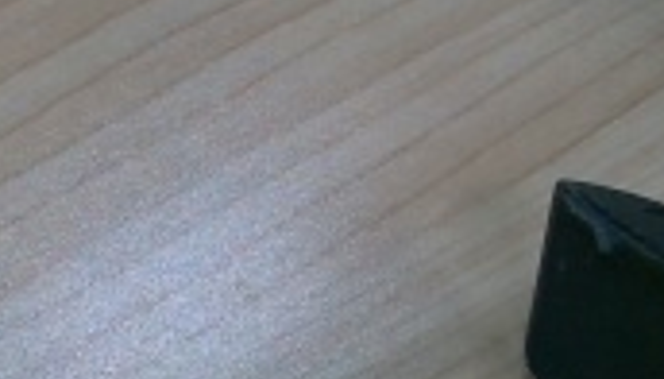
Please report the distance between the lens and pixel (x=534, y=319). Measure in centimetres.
About 10.9cm.
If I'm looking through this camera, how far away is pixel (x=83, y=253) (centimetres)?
I'd estimate 10.4cm.
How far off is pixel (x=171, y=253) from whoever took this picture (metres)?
Maybe 0.107m.
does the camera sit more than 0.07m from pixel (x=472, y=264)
Yes.
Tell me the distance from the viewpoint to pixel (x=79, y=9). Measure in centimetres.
About 12.3cm.
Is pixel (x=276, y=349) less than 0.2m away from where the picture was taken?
Yes.
